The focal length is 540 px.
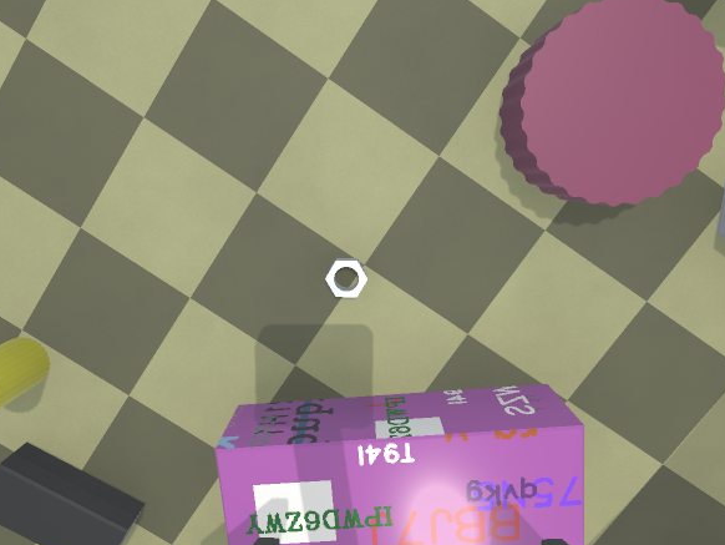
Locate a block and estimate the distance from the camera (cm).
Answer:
[60,508], 19.0 cm

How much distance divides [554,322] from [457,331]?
3.5cm

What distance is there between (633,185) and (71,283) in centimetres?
19.2

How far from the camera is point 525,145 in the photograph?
0.535 ft

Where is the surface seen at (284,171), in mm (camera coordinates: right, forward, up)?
(-27, 187, 35)

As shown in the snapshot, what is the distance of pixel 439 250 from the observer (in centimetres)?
19.2

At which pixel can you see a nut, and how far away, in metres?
(341, 289), 0.188 metres

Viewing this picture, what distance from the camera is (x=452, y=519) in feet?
0.566

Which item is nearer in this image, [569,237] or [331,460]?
[331,460]

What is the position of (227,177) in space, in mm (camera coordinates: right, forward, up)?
(-47, 187, 33)

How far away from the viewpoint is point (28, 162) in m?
0.186

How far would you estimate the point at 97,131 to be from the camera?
0.604ft

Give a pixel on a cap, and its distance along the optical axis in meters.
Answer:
(614, 101), 0.159 meters

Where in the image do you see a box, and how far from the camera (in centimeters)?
(406, 482), 17.0 centimeters

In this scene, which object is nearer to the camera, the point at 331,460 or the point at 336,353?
the point at 331,460

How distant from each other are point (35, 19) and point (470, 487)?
209mm

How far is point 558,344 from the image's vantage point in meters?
0.198

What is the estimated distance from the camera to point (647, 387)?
0.201 meters

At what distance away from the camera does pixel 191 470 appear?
207 mm

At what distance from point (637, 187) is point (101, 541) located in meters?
0.218
